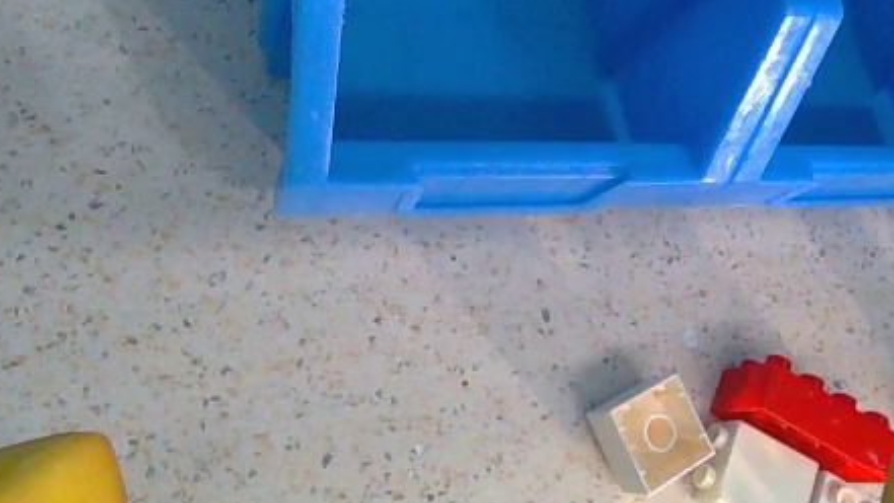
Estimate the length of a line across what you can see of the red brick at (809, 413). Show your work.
True size ~ 2.8 cm
Edges: (793, 449), (824, 383)
Size in pixels = sqrt((824 - 793)**2 + (449 - 383)**2) = 73 px
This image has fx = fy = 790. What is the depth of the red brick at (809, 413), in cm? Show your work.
Depth = focal length * true size / size in pixels = 790 * 2.8 / 73 = 30.3 cm
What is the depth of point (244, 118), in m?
0.285
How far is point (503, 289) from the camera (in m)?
0.298
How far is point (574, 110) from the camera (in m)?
0.328
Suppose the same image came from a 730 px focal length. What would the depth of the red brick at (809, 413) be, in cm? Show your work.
Depth = focal length * true size / size in pixels = 730 * 2.8 / 73 = 28.0 cm
